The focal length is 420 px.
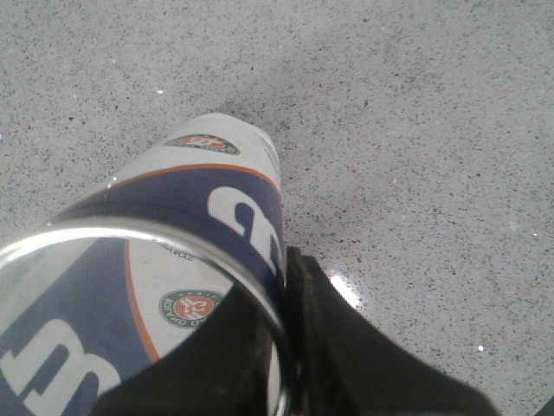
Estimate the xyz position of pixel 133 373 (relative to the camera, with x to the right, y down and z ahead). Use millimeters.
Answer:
(-47, 60, 140)

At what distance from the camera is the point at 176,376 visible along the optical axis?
0.210 feet

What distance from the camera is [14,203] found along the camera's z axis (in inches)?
11.22

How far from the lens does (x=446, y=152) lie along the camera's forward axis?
1.035 ft

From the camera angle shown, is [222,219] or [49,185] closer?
[222,219]

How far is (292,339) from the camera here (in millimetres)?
96

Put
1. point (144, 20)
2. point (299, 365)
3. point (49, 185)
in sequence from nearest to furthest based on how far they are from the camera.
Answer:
point (299, 365) → point (49, 185) → point (144, 20)

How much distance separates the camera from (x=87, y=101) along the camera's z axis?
301 millimetres

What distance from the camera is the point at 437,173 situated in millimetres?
312

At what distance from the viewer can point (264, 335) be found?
0.276 ft

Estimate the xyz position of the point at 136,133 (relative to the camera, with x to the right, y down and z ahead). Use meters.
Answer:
(-0.100, -0.039, 0.300)

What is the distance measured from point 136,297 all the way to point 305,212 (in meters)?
0.16

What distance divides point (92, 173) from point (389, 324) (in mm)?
228

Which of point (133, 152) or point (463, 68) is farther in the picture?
point (463, 68)

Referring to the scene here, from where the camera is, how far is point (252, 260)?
9.9 cm

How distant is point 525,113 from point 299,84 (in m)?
0.17

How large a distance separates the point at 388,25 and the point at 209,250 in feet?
0.97

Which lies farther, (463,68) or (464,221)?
(463,68)

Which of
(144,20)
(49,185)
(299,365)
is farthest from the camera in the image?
(144,20)

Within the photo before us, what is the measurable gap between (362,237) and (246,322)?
0.736ft

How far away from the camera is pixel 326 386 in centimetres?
6.9

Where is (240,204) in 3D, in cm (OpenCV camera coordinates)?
(-1.0, 0.4, 11.6)

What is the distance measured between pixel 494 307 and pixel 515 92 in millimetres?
162
